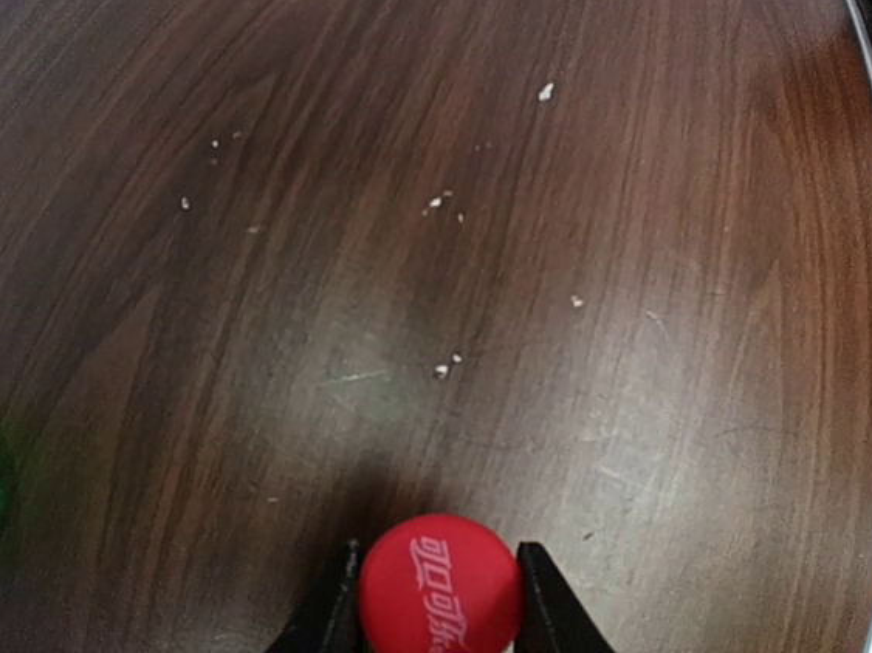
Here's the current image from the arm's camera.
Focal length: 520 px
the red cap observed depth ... 3 inches
